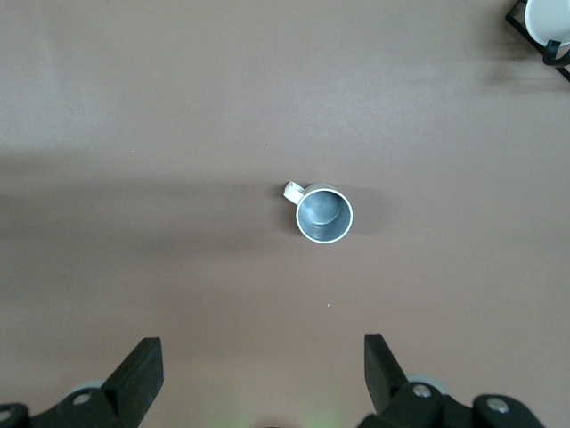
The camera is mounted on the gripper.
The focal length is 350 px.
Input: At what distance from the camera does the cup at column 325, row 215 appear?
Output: The cup at column 325, row 215 lies at roughly 23.1 in from the camera.
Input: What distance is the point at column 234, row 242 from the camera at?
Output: The point at column 234, row 242 sits 24.1 in from the camera.
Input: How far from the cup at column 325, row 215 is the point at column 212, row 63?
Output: The vector from the point at column 212, row 63 to the cup at column 325, row 215 has a length of 12.1 in.
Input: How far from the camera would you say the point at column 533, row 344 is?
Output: Relative to the camera, the point at column 533, row 344 sits at a depth of 25.1 in.
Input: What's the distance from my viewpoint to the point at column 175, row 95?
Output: Seen from the camera, the point at column 175, row 95 lies at a depth of 22.1 in.
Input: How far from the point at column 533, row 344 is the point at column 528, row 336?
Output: Measured in 3D, the distance from the point at column 528, row 336 to the point at column 533, row 344 is 0.8 in.
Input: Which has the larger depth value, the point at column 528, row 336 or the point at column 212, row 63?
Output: Given the point at column 528, row 336 and the point at column 212, row 63, the farther one from the lens is the point at column 528, row 336.
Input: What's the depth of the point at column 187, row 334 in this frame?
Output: The depth of the point at column 187, row 334 is 25.8 in.
